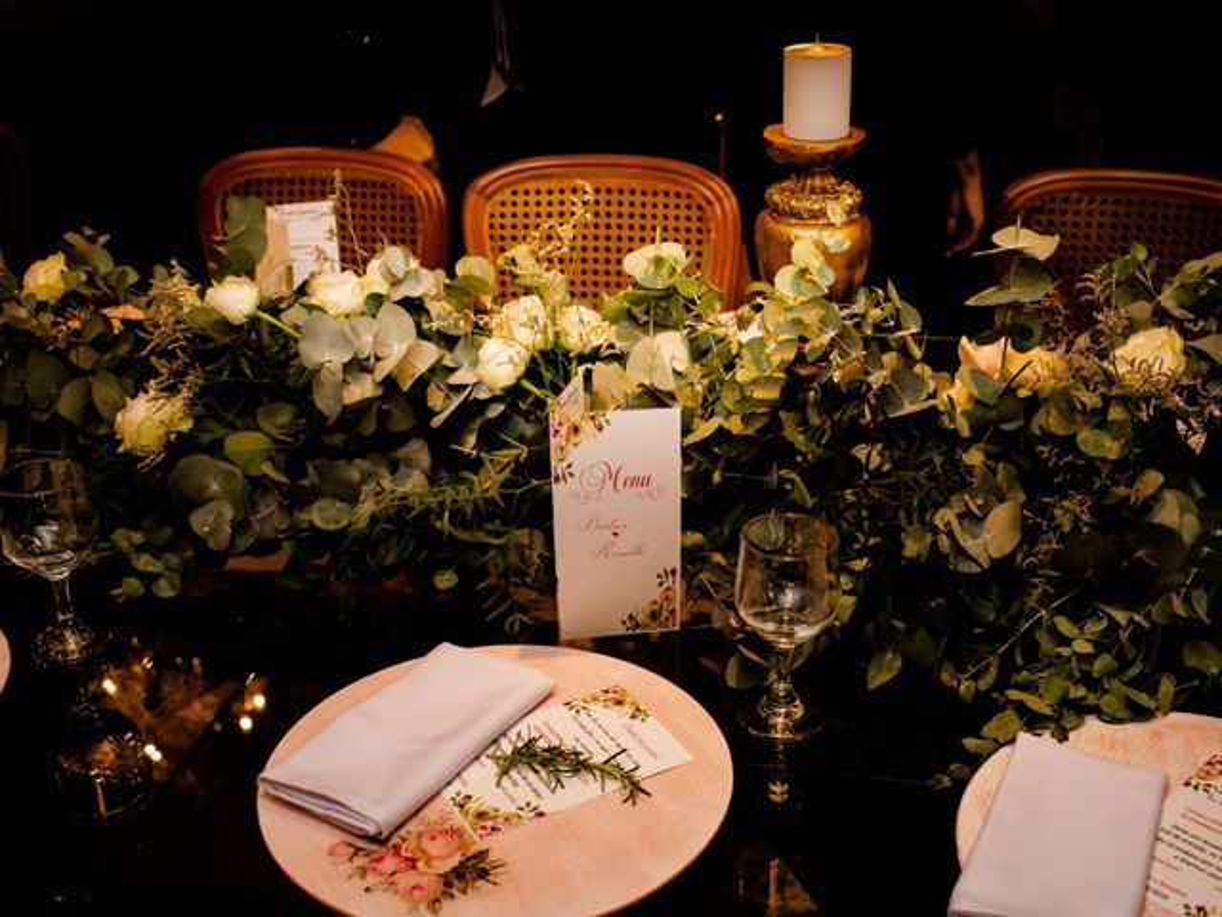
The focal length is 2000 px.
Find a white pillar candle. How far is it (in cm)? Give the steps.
Position in the image: (818, 90)
Endpoints: (814, 138), (821, 42)
Span in the image = √((821 - 814)² + (138 - 42)²) = 96 px
Real span ≈ 10.7 cm
Distance from the camera = focal length · real span / span in the image = 2000 · 10.7 / 96 = 222.9 cm
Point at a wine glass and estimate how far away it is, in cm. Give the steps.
Position in the image: (785, 608)
Endpoints: (778, 740), (791, 512)
Span in the image = √((791 - 778)² + (740 - 512)²) = 228 px
Real span ≈ 15.3 cm
Distance from the camera = focal length · real span / span in the image = 2000 · 15.3 / 228 = 134.2 cm
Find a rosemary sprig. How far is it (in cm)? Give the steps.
Position in the image: (564, 765)
Endpoints: (489, 751), (650, 793)
Span in the image = √((650 - 489)² + (793 - 751)²) = 166 px
Real span ≈ 11.1 cm
Distance from the camera = focal length · real span / span in the image = 2000 · 11.1 / 166 = 133.7 cm
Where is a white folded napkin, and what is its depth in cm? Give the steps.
Position in the image: (407, 740)
Endpoints: (289, 801), (529, 667)
Span in the image = √((529 - 289)² + (801 - 667)²) = 275 px
Real span ≈ 18.6 cm
Distance from the camera = focal length · real span / span in the image = 2000 · 18.6 / 275 = 135.3 cm
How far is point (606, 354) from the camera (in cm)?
150.2
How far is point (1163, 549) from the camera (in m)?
1.363
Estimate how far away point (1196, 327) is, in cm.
141.3
